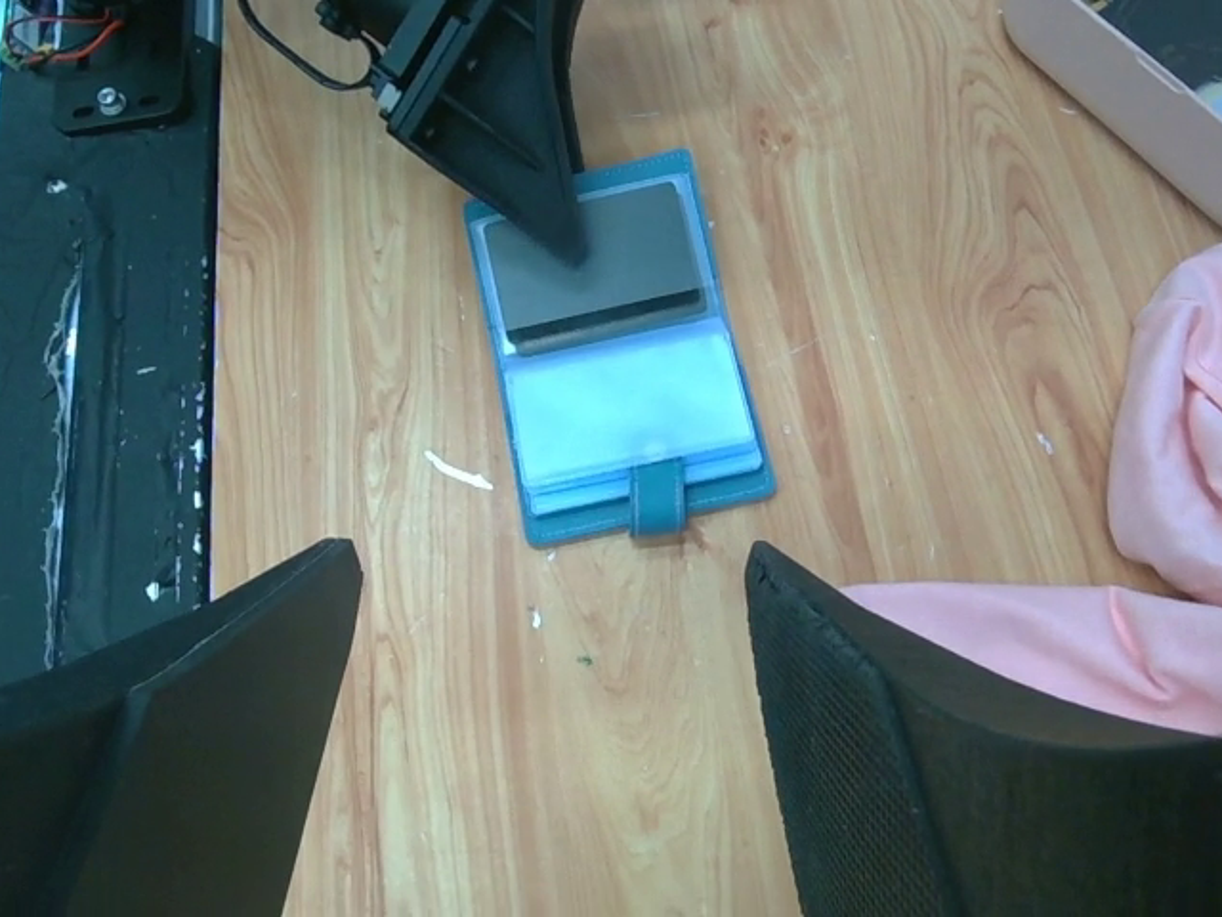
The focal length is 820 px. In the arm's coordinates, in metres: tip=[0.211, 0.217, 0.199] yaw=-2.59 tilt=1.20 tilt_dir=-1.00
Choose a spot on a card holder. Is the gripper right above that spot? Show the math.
Card holder: pixel (631, 419)
Going straight down, the gripper lands at: (584, 656)
Offset right in the image ≈ 0.019 m
Offset up in the image ≈ 0.093 m
Image right, in the arm's axes = (cos(yaw), sin(yaw)) = (cos(-2.59), sin(-2.59)) = (-0.852, -0.524)
Image up, in the arm's axes = (-sin(yaw), cos(yaw)) = (0.524, -0.852)
Move = offset right * image right + offset up * image up = 0.019 * (-0.852, -0.524) + 0.093 * (0.524, -0.852) = (0.033, -0.089) m
New position = tip + move = (0.211, 0.217) + (0.033, -0.089) = (0.244, 0.128) m
Length of the move = sqrt(0.033^2 + (-0.089)^2) = 0.095 m
Lined up (within 0.02 m)? 0.095 >= 0.02, so no
